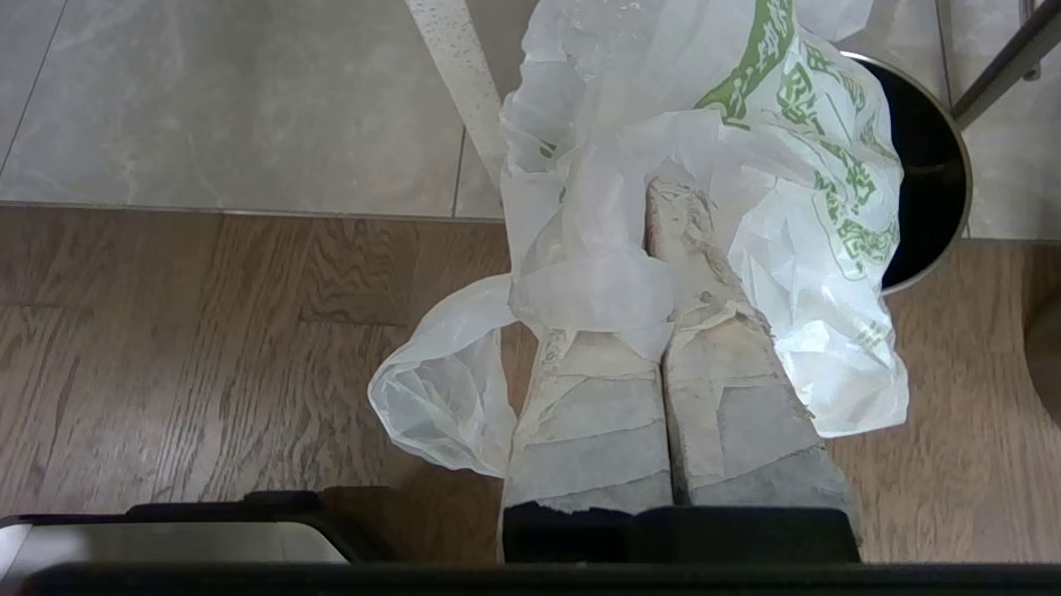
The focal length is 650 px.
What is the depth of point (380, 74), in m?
0.86
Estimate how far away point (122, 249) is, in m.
0.80
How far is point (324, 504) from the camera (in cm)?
69.9
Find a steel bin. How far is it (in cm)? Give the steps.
Location: (933, 177)
Endpoints: (901, 72), (932, 267)
Size in pixels = sqrt((932 - 901)^2 + (267 - 72)^2) = 197 px
Physical size ≈ 15.5 cm
Depth = focal length * physical size / size in pixels = 650 * 15.5 / 197 = 51.1 cm
